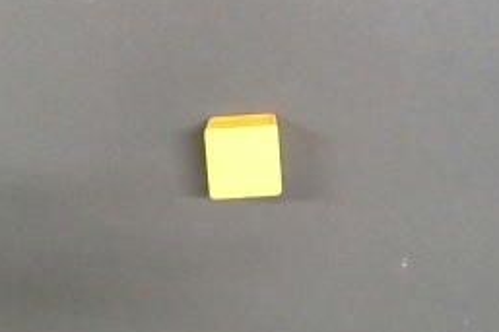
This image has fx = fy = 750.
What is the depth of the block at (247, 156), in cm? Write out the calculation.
Real size ≈ 5.1 cm
Endpoints: (205, 159), (281, 154)
Size in pixels = √((281 - 205)² + (159 - 154)²) = 76 px
Depth = focal length · real size / size in pixels = 750 · 5.1 / 76 = 50.3 cm
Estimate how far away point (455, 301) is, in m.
0.576
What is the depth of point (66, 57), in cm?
55.8
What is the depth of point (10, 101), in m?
0.564
